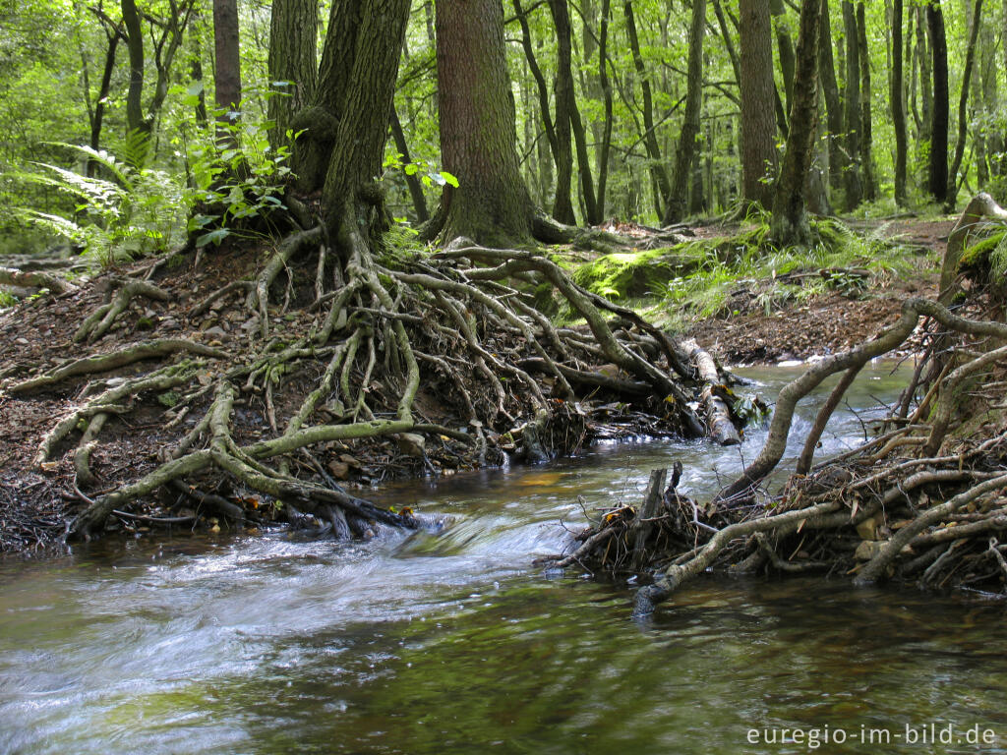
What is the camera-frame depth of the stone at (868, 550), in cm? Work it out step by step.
Opposite edges: (854, 558), (887, 541)
True span parallel to the image plane ≈ 15.0 cm
Span in the image = √((887 − 854)² + (558 − 541)²) = 37 px
Focal length ≈ 790 px
Distance = focal length × true span / span in the image = 790 × 15.0 / 37 = 320.3 cm
